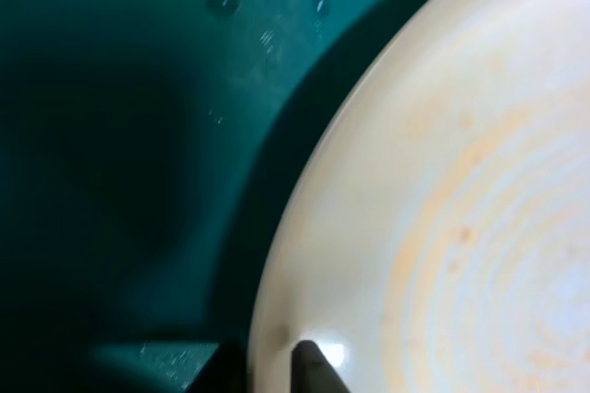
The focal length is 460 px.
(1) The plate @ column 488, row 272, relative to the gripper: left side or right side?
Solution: Right
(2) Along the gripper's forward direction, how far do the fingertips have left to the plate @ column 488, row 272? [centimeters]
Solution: ~2.8 centimeters
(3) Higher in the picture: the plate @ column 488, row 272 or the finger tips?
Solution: The plate @ column 488, row 272
